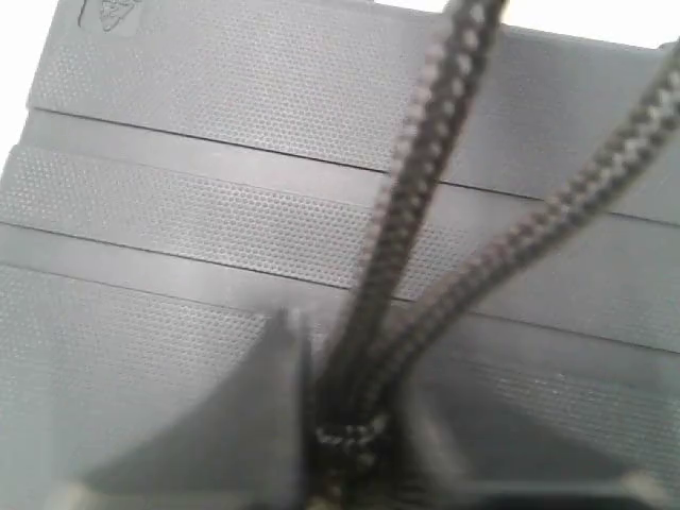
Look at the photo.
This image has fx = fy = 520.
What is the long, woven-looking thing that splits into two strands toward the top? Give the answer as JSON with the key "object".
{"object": "braided cord"}
If you measured straight from the point at 171,213 to pixel 514,209 with a ruler, what would you get (centimetres)? Use a full sentence.
The estimated distance from pixel 514,209 to the point at 171,213 is 10.8 cm.
How far is the point at 171,213 from where the picture was taken (centimetres)? Use a full sentence.
The depth at the point at 171,213 is 16.6 cm.
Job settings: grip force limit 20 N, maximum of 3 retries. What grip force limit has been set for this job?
20 N
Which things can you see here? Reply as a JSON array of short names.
["braided cord", "grey textured panel", "blurry dark gripper parts"]
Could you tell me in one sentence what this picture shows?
A close-up view shows a looped, braided cord in front of a grey panel with dotted texture and smooth bands, with blurry dark gripper parts at the bottom.
Could you estimate how far pixel 19,259 is from the camera (centimetres)? Use a full sentence.
The depth of pixel 19,259 is 16.6 cm.
How far is pixel 31,253 from me, looking through this camera (centimetres)? Use a full sentence.
The camera sees pixel 31,253 at a depth of 16.6 cm.
